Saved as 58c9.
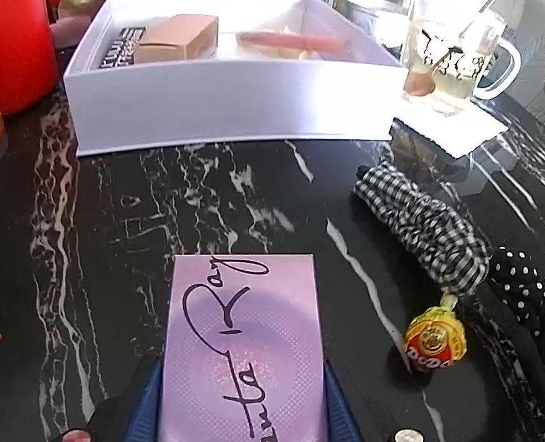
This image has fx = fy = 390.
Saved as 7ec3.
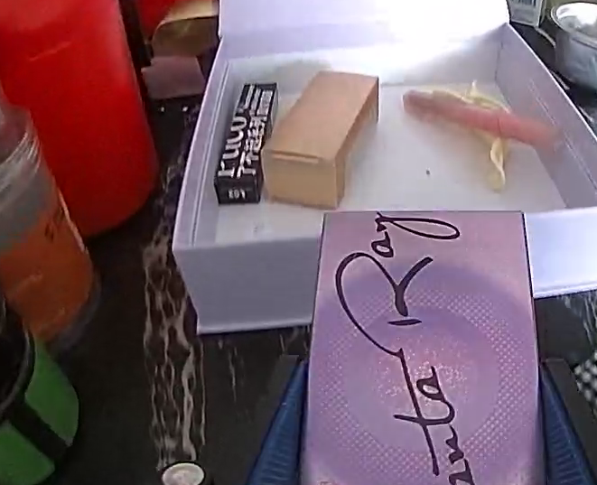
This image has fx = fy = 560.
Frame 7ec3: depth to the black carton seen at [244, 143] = 35 cm
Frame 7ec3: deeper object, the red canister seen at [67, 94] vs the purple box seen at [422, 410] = the red canister
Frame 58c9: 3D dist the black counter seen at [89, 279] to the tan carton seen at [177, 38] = 21 cm
